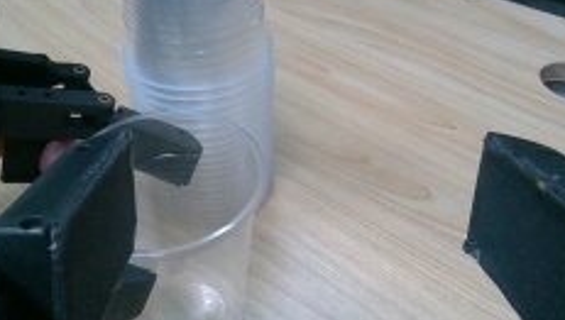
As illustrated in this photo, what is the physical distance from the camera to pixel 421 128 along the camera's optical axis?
0.347 metres

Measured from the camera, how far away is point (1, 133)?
202mm

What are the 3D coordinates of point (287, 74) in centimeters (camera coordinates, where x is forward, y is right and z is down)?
(38.5, 0.3, -6.2)

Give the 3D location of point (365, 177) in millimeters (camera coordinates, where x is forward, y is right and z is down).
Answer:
(313, 48, 10)

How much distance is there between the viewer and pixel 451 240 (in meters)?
0.282

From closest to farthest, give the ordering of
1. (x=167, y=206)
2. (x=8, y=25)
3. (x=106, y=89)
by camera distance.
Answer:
(x=167, y=206), (x=106, y=89), (x=8, y=25)

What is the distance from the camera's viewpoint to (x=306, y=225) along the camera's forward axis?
286 millimetres

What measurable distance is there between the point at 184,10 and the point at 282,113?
0.159 metres

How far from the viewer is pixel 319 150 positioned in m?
0.329

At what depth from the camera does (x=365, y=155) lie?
12.86 inches

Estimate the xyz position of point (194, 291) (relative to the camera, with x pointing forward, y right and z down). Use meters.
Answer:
(0.187, -0.031, 0.046)

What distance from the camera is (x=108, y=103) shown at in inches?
8.70

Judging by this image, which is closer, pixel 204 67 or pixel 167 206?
pixel 204 67

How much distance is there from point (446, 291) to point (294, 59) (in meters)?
0.208

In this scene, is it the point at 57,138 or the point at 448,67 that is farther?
the point at 448,67

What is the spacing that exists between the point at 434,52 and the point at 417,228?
0.578 feet

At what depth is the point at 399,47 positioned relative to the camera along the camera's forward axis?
0.415 m

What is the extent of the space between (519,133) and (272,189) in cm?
16.5

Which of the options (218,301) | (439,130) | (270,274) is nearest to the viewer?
(218,301)

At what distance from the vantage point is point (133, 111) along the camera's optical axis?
224mm

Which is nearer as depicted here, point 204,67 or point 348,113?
point 204,67

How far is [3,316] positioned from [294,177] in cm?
24.9

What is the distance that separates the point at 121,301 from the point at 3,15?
1.231ft
